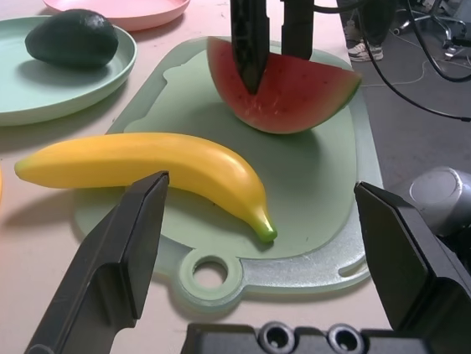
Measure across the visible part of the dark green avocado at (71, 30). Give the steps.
Real size ≈ 5.0 cm
Edges: (71, 10), (71, 67)
Apparent size = 67 − 10 = 57 px
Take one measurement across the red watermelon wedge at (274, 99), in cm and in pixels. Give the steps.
Real size ≈ 5.8 cm
Edges: (267, 132), (285, 55)
Apparent size = √((285 − 267)² + (132 − 55)²) = 79 px
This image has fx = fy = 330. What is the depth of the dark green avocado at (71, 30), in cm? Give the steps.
Distance = focal length × real size ÷ apparent size = 330 × 5.0 ÷ 57 = 28.9 cm
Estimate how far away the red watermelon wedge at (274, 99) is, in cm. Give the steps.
Distance = focal length × real size ÷ apparent size = 330 × 5.8 ÷ 79 = 24.2 cm
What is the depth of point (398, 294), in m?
0.09
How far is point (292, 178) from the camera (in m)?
0.23
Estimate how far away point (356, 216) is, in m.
0.20
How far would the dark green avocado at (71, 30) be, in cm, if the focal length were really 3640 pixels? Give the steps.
Distance = focal length × real size ÷ apparent size = 3640 × 5.0 ÷ 57 = 319.3 cm
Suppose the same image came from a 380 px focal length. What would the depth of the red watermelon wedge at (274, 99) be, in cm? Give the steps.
Distance = focal length × real size ÷ apparent size = 380 × 5.8 ÷ 79 = 27.9 cm
